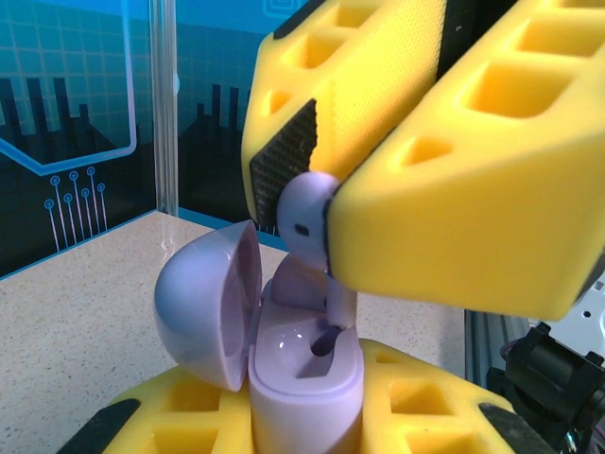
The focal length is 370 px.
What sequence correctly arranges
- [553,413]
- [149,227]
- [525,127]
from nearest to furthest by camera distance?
[525,127] → [553,413] → [149,227]

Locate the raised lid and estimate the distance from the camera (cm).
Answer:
(204, 303), 5.7 cm

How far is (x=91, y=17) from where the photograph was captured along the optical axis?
62.7 cm

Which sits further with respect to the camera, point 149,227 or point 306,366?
point 149,227

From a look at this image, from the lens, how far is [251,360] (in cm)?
6.1

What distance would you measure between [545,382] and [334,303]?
39.6cm

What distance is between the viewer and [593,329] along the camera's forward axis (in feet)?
1.134

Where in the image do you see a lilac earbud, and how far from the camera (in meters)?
(304,213), 0.053 meters

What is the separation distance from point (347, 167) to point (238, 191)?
792 millimetres

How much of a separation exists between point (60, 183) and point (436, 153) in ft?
2.507

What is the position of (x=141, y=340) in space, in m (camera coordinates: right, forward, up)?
(-0.220, 0.500, -0.156)

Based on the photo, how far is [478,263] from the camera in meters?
0.047

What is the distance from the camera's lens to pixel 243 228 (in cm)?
7.8

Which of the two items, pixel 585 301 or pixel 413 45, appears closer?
pixel 413 45

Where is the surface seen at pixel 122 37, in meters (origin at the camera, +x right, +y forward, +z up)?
(-0.342, 0.691, 0.359)

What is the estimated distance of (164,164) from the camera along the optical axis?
0.858 metres

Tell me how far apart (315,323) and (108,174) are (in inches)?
31.26

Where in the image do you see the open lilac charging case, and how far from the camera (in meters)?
(302, 378), 0.061 meters

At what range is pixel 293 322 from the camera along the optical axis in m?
0.071

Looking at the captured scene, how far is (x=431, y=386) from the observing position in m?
0.064
